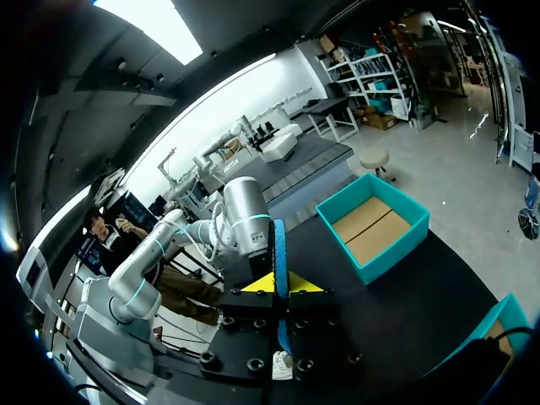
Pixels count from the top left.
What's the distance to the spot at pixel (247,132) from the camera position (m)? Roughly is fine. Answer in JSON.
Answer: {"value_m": 1.5}
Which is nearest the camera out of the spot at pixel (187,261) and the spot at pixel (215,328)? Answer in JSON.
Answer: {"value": "spot at pixel (215,328)"}
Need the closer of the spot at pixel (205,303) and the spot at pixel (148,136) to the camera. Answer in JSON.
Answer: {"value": "spot at pixel (205,303)"}
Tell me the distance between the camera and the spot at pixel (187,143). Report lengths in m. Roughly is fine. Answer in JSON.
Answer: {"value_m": 4.1}
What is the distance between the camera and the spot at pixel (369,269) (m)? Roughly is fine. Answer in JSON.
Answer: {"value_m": 0.5}
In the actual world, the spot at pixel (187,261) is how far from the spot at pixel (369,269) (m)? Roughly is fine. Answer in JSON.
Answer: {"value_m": 3.5}
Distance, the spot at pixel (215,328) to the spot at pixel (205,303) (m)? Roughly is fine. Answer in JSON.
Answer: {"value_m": 0.4}
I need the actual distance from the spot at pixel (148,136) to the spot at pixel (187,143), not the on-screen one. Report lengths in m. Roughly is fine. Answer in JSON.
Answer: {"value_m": 1.3}
